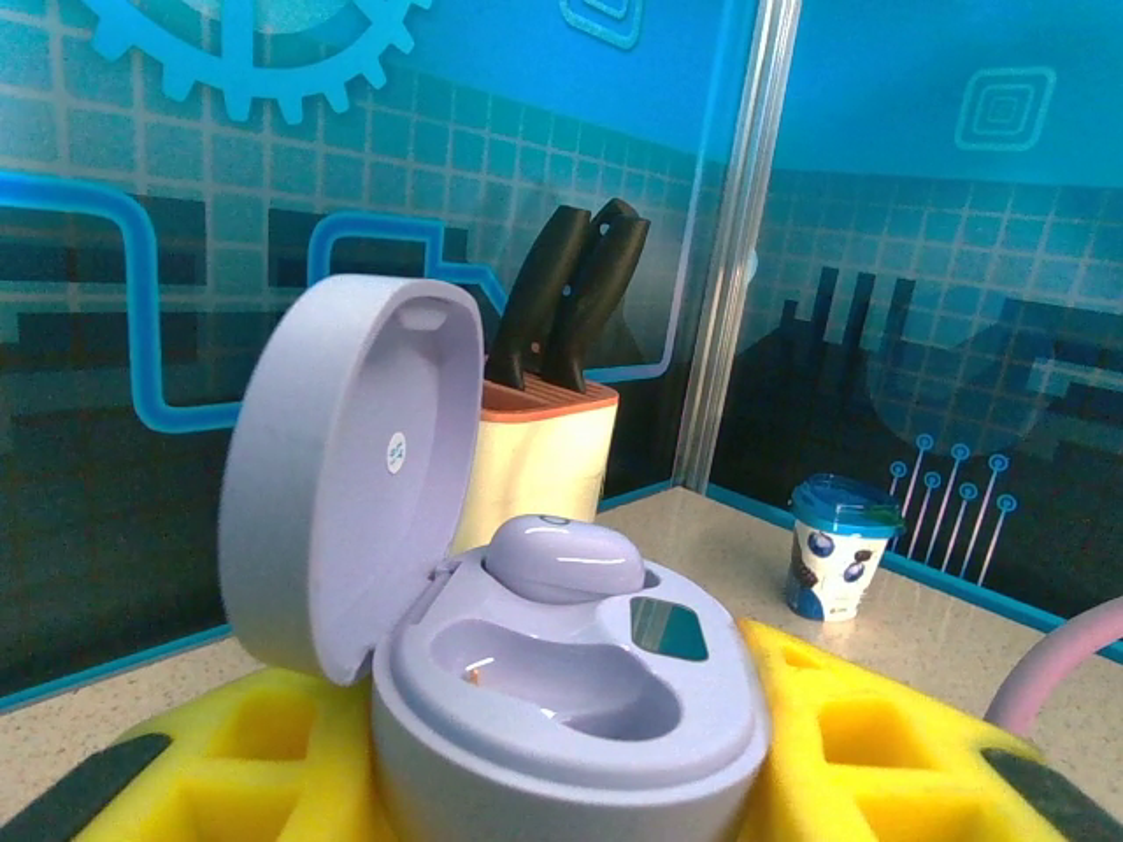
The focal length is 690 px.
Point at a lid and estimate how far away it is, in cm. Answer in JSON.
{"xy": [353, 446], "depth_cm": 7.3}
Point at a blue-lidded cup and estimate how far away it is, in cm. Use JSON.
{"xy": [848, 518], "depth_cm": 57.1}
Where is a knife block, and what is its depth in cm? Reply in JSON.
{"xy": [544, 439], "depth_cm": 39.4}
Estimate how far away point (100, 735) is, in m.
0.377
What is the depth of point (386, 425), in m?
0.082
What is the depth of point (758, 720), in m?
0.063
